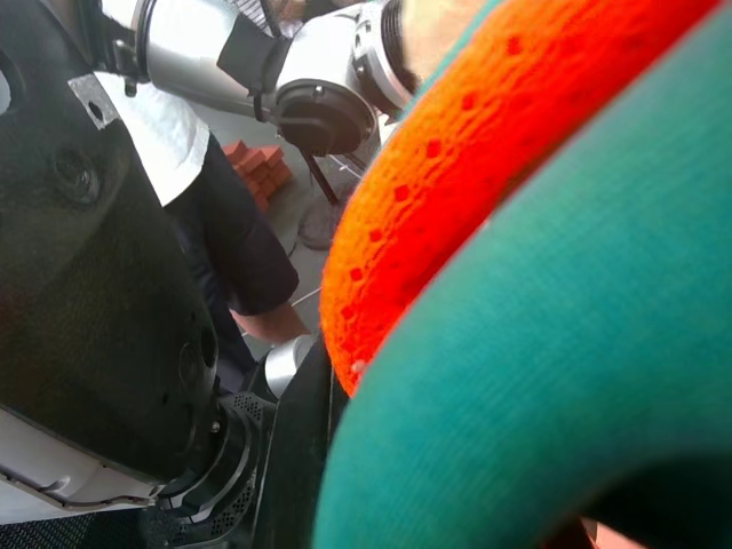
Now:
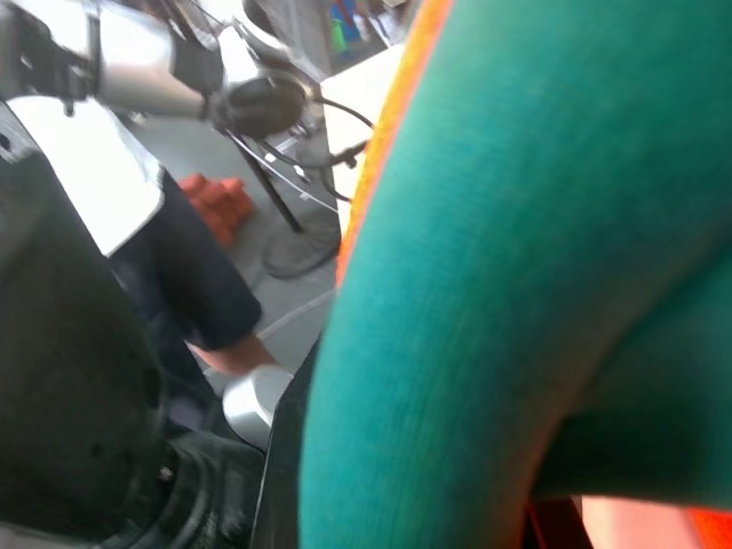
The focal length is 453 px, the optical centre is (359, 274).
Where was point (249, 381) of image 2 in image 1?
[291, 349]
